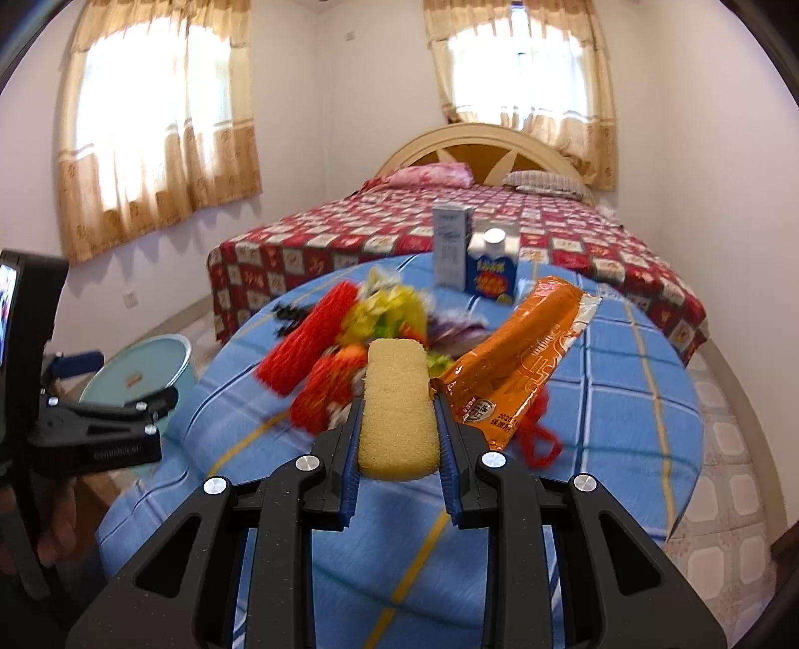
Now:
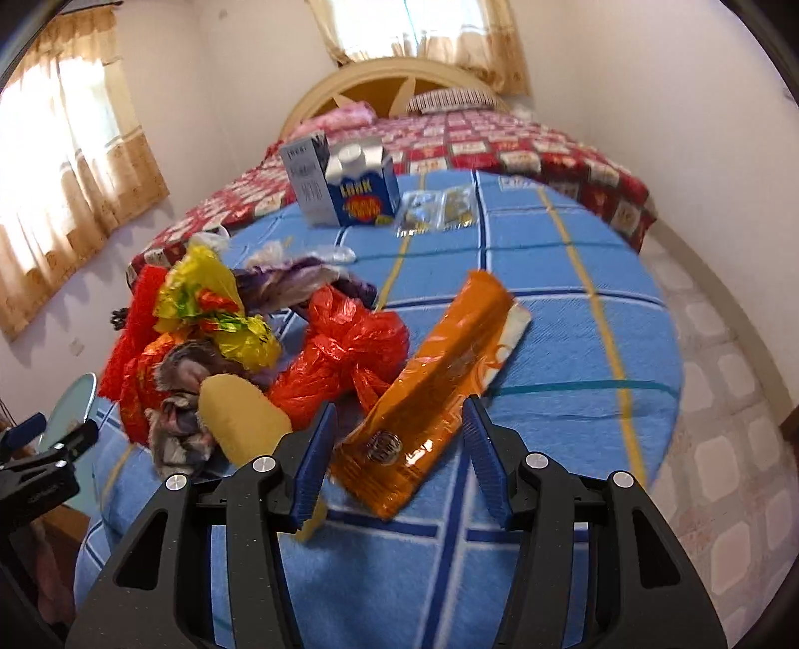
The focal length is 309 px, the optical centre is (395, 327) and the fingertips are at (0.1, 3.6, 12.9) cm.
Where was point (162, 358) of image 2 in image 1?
[359, 367]
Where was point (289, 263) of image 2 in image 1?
[467, 324]
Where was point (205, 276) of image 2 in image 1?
[409, 314]
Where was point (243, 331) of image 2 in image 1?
[439, 368]
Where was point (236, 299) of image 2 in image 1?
[425, 340]
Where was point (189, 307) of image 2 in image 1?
[387, 333]
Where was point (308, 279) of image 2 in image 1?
[477, 341]
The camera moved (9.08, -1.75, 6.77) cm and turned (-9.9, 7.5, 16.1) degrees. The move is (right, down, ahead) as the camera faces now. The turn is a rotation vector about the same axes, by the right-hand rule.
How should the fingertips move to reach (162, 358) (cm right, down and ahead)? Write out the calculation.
Match in image 1: (359, 367)
Lens distortion: too large to triangulate
Estimated depth: about 15.0 cm
Right of the camera: about -14.4 cm
Down from the camera: about 1.9 cm
From the fingertips = (right, down, depth) - fingertips = (-14.4, 1.9, 15.0) - (0.1, 3.6, 12.9) = (-14.5, -1.7, 2.1) cm
Is that point where the fingertips would close? no
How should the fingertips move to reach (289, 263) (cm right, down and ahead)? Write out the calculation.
Match in image 1: (467, 324)
Lens distortion: small
Corrected for the turn = (467, 324) rotated by (9.9, -7.5, -16.1) degrees = (416, 257)
Disparity in x = 416 - 289 = 127 px
Pixels from centre = 416 - 395 = 21 px
Depth = (focal length * move right - pixels from centre * move ahead) / disparity = (309 * 9.08 - 21 * 6.77) / 127 = (2805.72 - 142.17) / 127 = 2663.55 / 127 = 21.0 cm
Right of the camera: about -7.6 cm
Down from the camera: about -4.6 cm
From the fingertips = (right, down, depth) - fingertips = (-7.6, -4.6, 21.0) - (0.1, 3.6, 12.9) = (-7.7, -8.2, 8.1) cm
Is that point where the fingertips would close? no
